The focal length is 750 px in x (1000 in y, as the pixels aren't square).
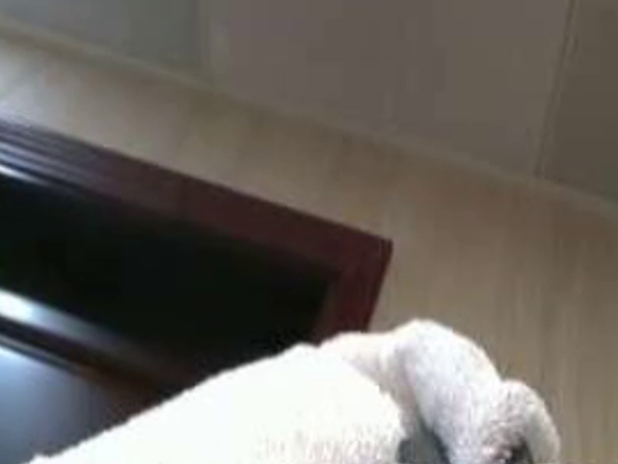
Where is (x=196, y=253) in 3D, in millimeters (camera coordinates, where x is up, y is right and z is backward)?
(-23, -160, -1137)

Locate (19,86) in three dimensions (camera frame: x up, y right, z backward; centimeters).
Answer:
(19.1, -49.1, -137.3)

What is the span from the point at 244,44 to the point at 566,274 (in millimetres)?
616

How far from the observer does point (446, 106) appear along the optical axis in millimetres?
1220

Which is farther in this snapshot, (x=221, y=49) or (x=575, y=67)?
(x=221, y=49)

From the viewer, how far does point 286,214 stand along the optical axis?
113.9 cm

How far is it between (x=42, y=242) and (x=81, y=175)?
107mm

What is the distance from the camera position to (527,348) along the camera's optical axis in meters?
1.02

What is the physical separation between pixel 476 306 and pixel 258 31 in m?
0.52

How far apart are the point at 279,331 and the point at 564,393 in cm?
42.2

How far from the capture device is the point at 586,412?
0.95 m

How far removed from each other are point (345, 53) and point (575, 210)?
0.43 m

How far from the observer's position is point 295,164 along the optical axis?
125.4 cm

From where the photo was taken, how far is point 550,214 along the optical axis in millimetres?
1190

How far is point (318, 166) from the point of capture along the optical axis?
49.43 inches

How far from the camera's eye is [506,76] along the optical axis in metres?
1.16

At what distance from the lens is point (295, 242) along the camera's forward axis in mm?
1105

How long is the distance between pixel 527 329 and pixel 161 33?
74.9 centimetres

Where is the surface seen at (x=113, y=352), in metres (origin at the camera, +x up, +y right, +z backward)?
(-0.131, -0.277, -1.140)
